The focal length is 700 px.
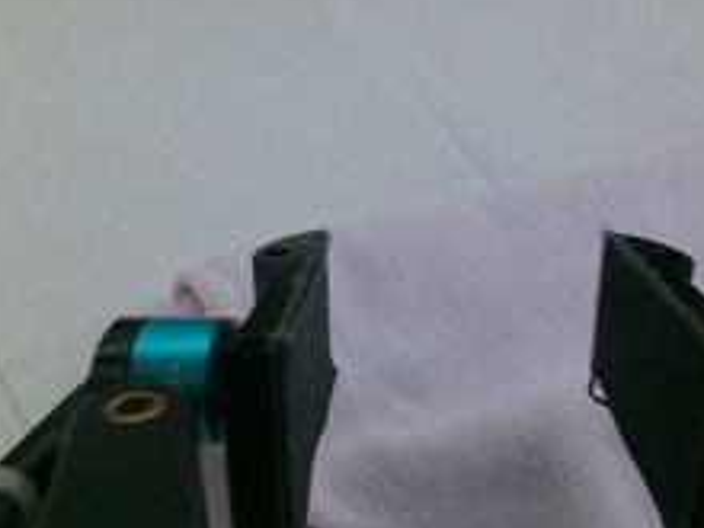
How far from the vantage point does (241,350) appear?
0.242ft

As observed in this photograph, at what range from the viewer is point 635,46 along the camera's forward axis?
29.9 centimetres

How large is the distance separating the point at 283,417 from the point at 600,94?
23.4 centimetres

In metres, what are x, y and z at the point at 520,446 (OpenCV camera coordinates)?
(0.031, 0.034, 0.128)

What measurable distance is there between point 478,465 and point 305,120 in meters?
0.130

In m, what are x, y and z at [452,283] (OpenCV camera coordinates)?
(0.024, 0.004, 0.163)

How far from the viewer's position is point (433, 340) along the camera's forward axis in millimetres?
150

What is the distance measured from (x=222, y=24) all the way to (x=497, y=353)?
0.155 m

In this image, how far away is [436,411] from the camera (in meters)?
0.135

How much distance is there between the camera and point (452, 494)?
0.119 m

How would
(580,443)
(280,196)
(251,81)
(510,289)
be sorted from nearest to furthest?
(580,443)
(510,289)
(280,196)
(251,81)

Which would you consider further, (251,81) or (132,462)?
(251,81)

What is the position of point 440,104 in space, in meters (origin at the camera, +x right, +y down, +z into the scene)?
(0.031, -0.056, 0.239)

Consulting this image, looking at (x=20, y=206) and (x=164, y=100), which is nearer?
(x=20, y=206)

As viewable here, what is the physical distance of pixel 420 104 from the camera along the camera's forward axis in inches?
9.31

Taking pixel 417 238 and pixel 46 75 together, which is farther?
pixel 46 75

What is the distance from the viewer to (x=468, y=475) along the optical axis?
0.399 feet

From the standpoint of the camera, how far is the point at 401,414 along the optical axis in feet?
0.436

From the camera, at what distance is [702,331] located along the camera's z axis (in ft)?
0.239

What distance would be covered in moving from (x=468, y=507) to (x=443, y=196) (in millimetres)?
111

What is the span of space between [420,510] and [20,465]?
6.8 cm

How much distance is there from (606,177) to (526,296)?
2.77 inches

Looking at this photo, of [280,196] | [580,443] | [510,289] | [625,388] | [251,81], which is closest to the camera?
[625,388]
